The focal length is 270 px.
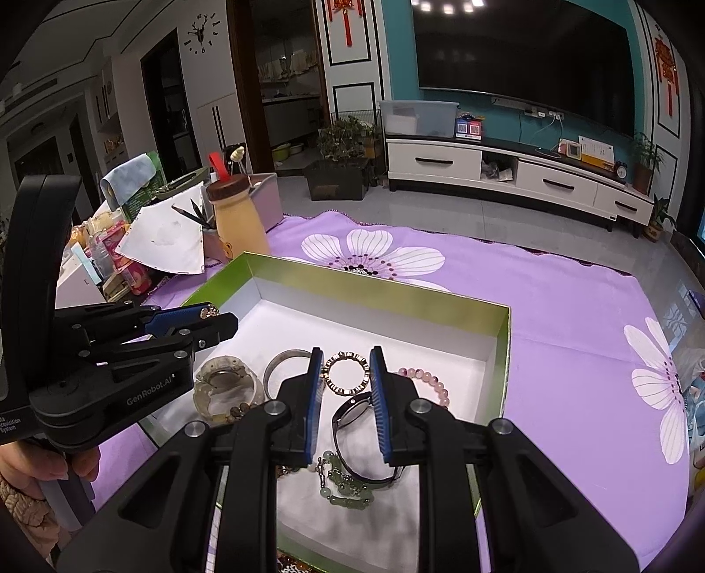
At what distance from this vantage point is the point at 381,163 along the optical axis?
1.800 m

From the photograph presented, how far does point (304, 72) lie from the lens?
2964 millimetres

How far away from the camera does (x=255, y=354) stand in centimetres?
26.6

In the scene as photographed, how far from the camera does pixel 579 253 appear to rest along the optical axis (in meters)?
1.074

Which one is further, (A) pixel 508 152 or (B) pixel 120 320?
(A) pixel 508 152

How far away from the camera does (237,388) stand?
0.762 feet

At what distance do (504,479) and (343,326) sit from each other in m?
0.242

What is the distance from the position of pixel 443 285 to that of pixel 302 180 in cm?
220.5

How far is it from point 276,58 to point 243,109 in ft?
6.206

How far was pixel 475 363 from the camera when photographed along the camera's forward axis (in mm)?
227

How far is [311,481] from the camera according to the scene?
0.163 meters

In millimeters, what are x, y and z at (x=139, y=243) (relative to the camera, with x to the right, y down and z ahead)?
(-332, -69, 334)

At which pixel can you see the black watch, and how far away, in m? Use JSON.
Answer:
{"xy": [352, 414], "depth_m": 0.194}

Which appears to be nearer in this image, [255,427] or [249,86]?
[255,427]

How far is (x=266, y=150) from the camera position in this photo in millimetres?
2470

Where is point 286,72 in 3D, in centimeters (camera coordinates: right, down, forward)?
(-91.2, -315.6, 299.8)

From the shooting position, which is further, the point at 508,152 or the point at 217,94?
the point at 217,94

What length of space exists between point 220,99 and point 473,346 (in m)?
2.920
